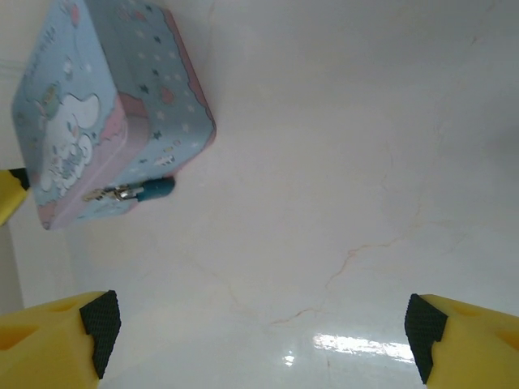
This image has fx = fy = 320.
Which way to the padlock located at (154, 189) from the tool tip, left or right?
left

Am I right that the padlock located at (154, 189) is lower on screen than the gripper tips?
no

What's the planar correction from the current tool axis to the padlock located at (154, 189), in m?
left by 0.089 m, down by 0.043 m

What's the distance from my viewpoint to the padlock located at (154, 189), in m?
approx. 0.265 m

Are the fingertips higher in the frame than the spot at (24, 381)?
yes

